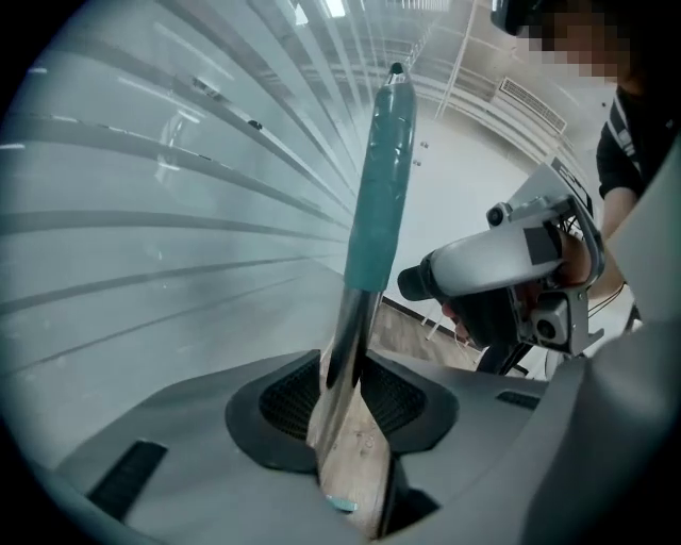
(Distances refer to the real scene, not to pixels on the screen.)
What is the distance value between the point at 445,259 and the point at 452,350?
2.103 metres

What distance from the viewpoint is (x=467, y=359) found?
1.482 meters

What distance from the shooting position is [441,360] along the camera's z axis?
4.139ft

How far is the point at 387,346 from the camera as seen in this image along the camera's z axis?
1188 mm

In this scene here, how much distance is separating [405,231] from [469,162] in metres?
1.329

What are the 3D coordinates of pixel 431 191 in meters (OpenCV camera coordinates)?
(1.052, -0.962, 1.646)

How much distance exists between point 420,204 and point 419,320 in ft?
4.773

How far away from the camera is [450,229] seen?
171.5 centimetres

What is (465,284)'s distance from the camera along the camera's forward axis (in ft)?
0.213

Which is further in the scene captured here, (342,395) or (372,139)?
(342,395)

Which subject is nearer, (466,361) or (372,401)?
(372,401)

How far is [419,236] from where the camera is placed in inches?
69.75

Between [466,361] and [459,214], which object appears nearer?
[466,361]

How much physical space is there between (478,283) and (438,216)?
6.813 ft

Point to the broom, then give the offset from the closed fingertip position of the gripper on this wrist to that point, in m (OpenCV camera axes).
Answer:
(374, 202), offset (0.006, -0.084, -0.043)

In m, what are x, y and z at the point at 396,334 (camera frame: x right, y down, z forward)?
(0.504, 0.589, 1.411)

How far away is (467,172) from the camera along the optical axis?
1537 mm

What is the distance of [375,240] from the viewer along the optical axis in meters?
0.070
